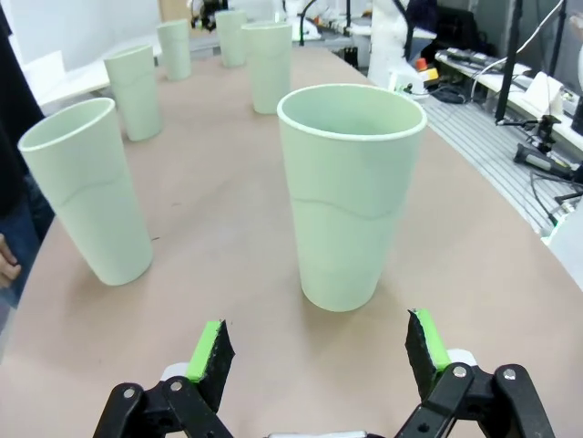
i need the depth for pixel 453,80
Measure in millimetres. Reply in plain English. Pixel 453,80 is at a depth of 1091 mm.
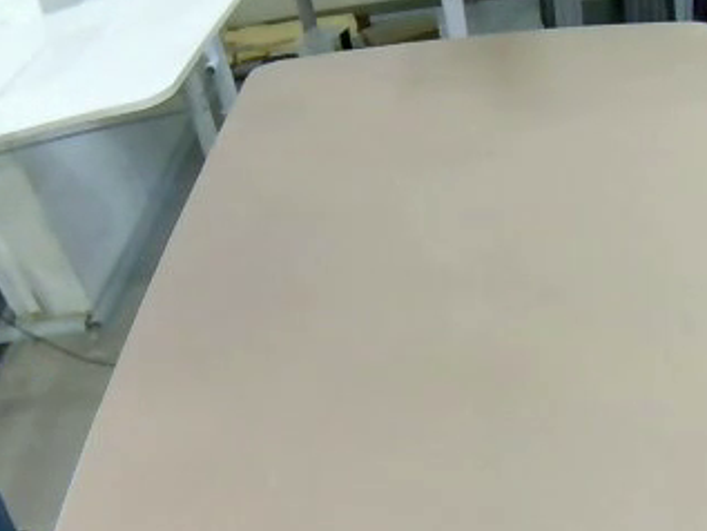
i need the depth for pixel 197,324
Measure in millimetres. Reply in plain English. Pixel 197,324 is at a depth of 666 mm.
